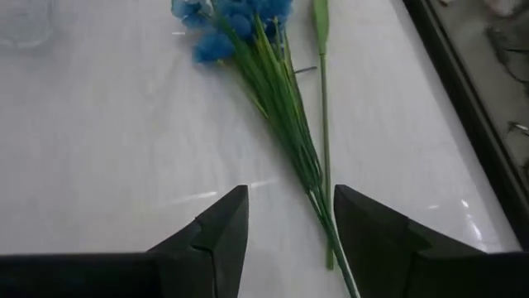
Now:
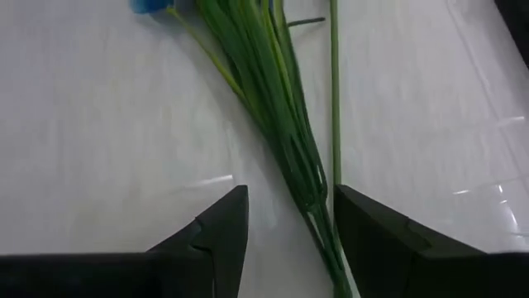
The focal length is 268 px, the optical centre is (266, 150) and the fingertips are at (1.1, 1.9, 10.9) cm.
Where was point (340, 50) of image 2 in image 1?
[328, 89]
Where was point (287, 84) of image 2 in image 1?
[296, 111]
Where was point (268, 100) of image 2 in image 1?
[285, 119]
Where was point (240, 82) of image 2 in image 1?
[266, 109]
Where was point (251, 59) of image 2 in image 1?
[274, 94]
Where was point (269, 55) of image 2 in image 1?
[286, 91]
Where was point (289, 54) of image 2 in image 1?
[296, 91]
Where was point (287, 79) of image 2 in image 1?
[296, 109]
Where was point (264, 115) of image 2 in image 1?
[282, 129]
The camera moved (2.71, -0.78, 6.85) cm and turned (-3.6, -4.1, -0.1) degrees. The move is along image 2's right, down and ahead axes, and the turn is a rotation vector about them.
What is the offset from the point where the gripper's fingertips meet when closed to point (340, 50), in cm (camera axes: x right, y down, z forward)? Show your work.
Same point in image 1: (328, 89)
Lens distortion: small
With the camera's turn undone = (328, 89) rotated by (3.6, 4.1, 0.1) degrees = (350, 70)
Shift in y = 70 - 50 = 20 px
Pixels from centre = 70 - 150 = -80 px
Depth = (focal length × move down - pixels from centre × move ahead) / shift = (268 × (-0.78) - (-80) × 6.85) / 20 = (-209.04 - (-548)) / 20 = 338.96 / 20 = 16.9 cm
Right of the camera = (x - centre x) × depth / focal length = (340 - 266) × 16.9 / 268 = 4.7 cm
Down from the camera = (y - centre y) × depth / focal length = (50 - 150) × 16.9 / 268 = -6.3 cm
From the fingertips = (right, down, depth) - fingertips = (4.7, -6.3, 16.9) - (1.1, 1.9, 10.9) = (3.6, -8.2, 6.0) cm
Between the fingers? no
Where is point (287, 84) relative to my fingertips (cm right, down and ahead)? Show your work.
Same point in image 1: (296, 111)
Lens distortion: small
With the camera's turn undone = (296, 111) rotated by (3.6, 4.1, 0.1) degrees = (316, 93)
Shift in x = 316 - 287 = 29 px
Pixels from centre = 316 - 266 = 50 px
Depth = (focal length × move right - pixels from centre × move ahead) / shift = (268 × 2.71 - 50 × 6.85) / 29 = (726.28 - 342.5) / 29 = 383.78 / 29 = 13.2 cm
Right of the camera = (x - centre x) × depth / focal length = (287 - 266) × 13.2 / 268 = 1.0 cm
Down from the camera = (y - centre y) × depth / focal length = (84 - 150) × 13.2 / 268 = -3.3 cm
From the fingertips = (right, down, depth) - fingertips = (1.0, -3.3, 13.2) - (1.1, 1.9, 10.9) = (-0.1, -5.2, 2.3) cm
Between the fingers? no
